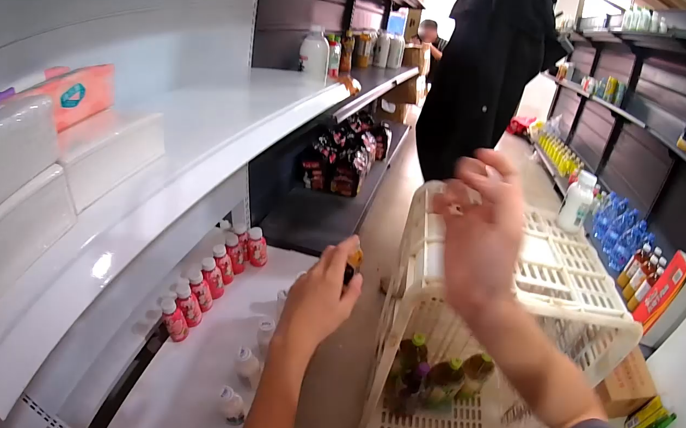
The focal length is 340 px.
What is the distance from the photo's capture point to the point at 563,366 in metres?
0.25

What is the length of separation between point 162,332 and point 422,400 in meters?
0.80

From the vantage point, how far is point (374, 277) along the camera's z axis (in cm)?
120.7

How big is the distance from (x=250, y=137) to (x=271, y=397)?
31.6 cm

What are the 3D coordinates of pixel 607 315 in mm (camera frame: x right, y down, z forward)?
(386, 139, 360)

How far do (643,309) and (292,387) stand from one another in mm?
1382

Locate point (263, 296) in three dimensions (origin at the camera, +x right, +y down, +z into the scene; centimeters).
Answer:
(-22.1, 22.3, 88.1)

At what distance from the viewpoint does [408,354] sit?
790 mm

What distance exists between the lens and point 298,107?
54.7 cm

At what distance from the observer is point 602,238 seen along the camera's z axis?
1.38 m

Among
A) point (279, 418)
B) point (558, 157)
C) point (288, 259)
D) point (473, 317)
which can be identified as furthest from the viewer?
point (558, 157)

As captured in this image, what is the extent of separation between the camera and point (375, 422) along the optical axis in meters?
0.74

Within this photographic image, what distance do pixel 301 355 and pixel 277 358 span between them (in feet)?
0.09

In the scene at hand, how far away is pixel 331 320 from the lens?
15.39 inches

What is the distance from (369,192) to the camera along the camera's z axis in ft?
4.82

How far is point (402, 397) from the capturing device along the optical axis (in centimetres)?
77.2

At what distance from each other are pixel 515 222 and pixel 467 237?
5.2 cm

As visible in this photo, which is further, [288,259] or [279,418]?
[288,259]

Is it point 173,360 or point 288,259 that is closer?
point 173,360

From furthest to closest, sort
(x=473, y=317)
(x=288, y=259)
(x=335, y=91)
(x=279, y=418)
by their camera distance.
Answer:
(x=288, y=259), (x=335, y=91), (x=279, y=418), (x=473, y=317)

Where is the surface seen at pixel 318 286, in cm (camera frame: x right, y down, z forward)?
(-3.0, 8.7, 39.7)

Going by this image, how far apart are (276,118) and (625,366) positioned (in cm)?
129.3
